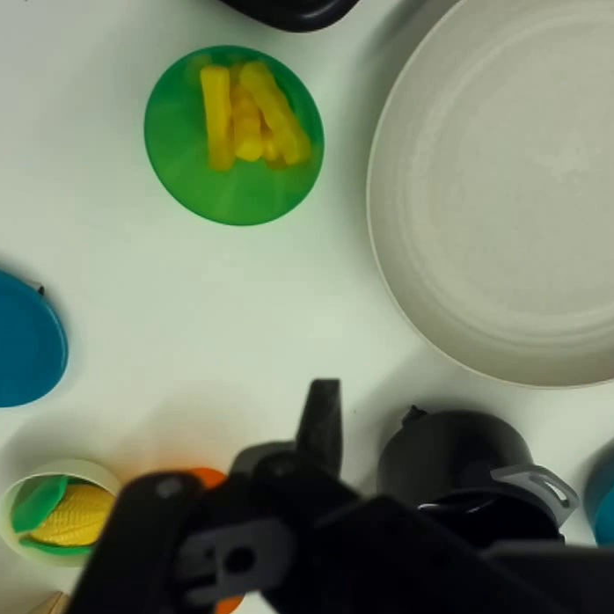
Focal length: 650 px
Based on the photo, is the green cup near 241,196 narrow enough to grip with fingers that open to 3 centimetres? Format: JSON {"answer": false}
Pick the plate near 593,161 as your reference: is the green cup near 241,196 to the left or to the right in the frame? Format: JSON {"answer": "left"}
